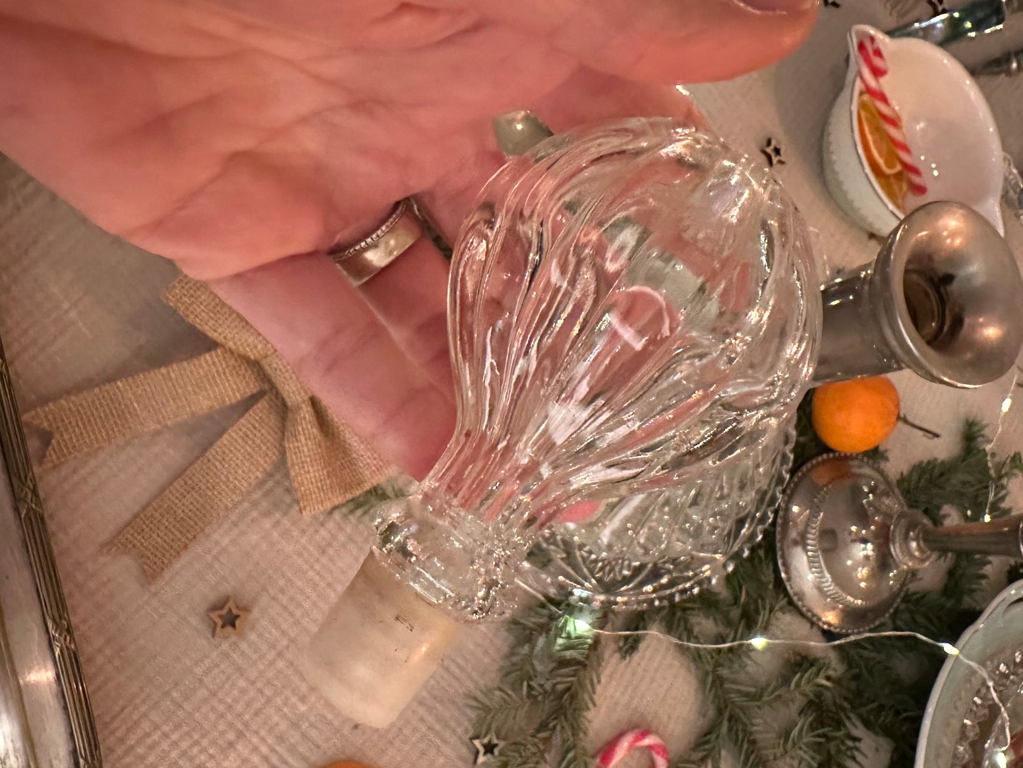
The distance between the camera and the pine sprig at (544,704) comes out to 464 millimetres.
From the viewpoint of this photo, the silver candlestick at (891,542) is 510 millimetres away.
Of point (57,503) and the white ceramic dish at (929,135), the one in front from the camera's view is point (57,503).
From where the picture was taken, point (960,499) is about 542 millimetres away.
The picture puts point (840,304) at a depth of 396 millimetres.
